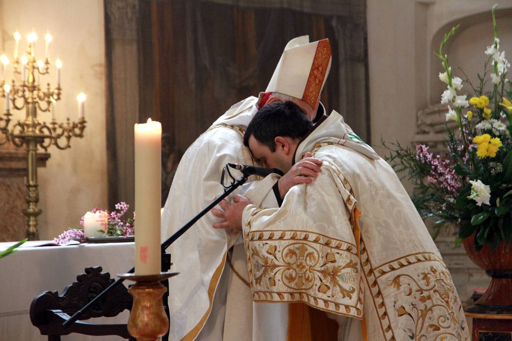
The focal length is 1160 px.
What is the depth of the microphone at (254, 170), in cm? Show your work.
Edge pixels: (226, 168), (283, 175)
True span parallel to the image plane: about 16.7 cm
Apparent span = sqrt((283 - 226)^2 + (175 - 168)^2) = 57 px
Distance from the camera = focal length * true span / apparent span = 1160 * 16.7 / 57 = 339.9 cm
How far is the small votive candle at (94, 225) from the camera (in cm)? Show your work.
Edge pixels: (96, 210), (96, 237)
True span parallel to the image plane: about 14.1 cm
Apparent span = 237 - 210 = 27 px
Distance from the camera = focal length * true span / apparent span = 1160 * 14.1 / 27 = 605.8 cm
